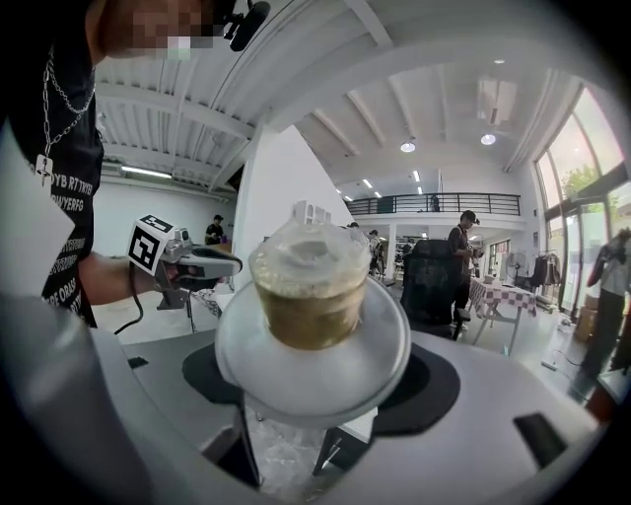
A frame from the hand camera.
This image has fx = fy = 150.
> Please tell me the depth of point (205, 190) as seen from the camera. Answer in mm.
3771 mm
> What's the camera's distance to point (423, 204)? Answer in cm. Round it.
539 cm
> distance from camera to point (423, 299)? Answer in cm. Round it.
112 cm
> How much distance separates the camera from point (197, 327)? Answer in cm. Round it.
119 cm
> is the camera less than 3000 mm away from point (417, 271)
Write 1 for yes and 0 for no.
1
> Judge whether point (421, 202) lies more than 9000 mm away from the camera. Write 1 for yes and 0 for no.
0
